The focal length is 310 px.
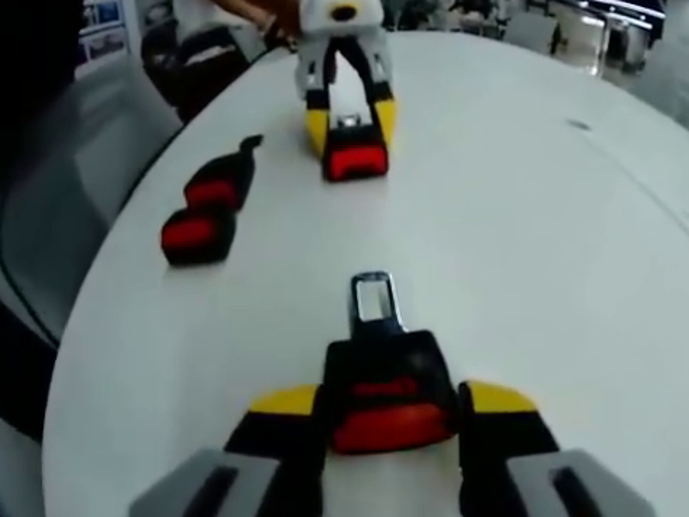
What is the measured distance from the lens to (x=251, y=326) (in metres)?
0.162

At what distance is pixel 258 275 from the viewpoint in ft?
0.618

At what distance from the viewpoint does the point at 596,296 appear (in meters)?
0.139

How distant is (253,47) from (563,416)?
56.58 inches

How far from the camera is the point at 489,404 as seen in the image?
0.082m

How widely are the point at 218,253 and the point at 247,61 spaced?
115.2 cm

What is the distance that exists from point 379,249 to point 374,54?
0.648 feet

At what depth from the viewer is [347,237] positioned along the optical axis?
201mm

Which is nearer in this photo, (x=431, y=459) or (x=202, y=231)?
(x=431, y=459)

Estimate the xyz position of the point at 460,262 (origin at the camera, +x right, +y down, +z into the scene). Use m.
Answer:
(0.069, 0.002, 0.174)

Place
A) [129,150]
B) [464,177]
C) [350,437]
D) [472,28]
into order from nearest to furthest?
1. [350,437]
2. [464,177]
3. [129,150]
4. [472,28]

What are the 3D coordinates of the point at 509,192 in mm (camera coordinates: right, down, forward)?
(131, -53, 216)

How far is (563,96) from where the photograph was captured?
416mm

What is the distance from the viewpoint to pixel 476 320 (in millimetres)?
146

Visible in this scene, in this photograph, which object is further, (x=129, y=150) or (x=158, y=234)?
(x=129, y=150)

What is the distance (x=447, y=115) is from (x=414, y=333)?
0.312 meters

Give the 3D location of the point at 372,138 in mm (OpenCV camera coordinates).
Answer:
(21, -96, 234)

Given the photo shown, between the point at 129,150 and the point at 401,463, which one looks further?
the point at 129,150

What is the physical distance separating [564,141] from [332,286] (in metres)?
0.327

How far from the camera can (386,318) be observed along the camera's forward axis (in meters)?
0.148

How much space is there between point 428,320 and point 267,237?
0.124 metres

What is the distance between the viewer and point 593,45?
9.161 feet

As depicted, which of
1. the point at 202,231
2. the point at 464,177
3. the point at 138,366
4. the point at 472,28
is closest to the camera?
the point at 138,366
